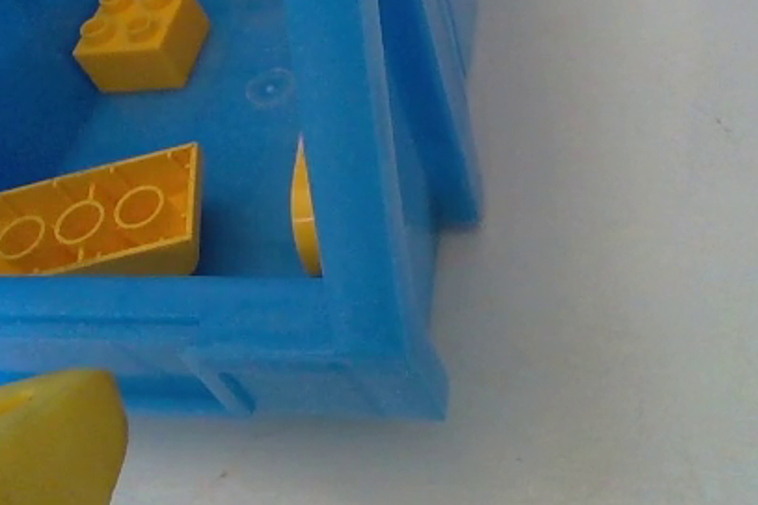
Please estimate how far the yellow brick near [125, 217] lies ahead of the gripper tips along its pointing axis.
0.092 m

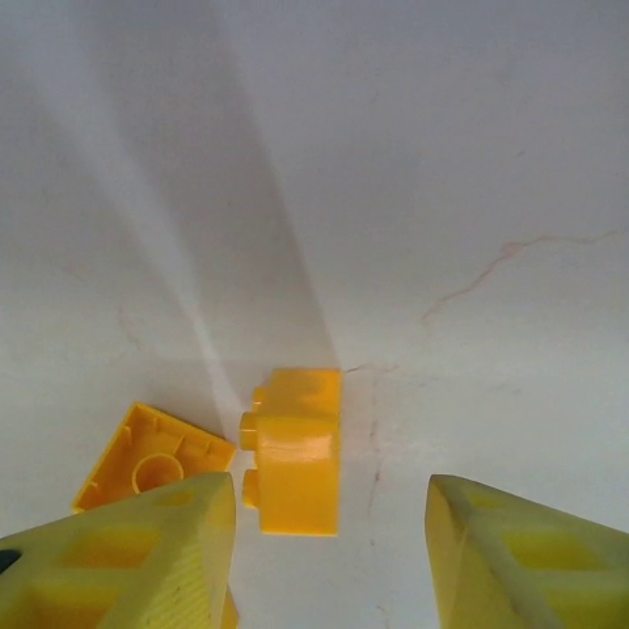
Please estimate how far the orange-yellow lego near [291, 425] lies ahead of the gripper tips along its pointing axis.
0.025 m

